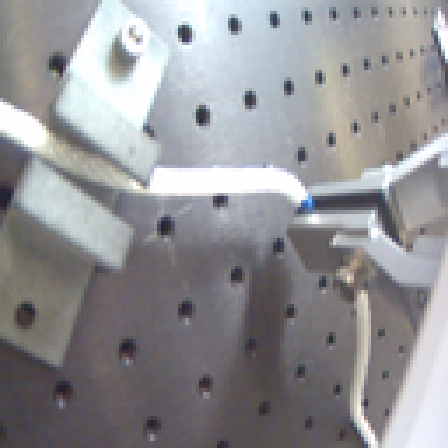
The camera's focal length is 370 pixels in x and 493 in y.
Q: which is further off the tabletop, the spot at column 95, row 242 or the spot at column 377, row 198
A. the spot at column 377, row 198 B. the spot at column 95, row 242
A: A. the spot at column 377, row 198
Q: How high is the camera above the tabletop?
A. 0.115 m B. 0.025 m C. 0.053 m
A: A. 0.115 m
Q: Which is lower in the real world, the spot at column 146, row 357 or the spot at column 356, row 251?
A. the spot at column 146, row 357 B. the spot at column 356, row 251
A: A. the spot at column 146, row 357
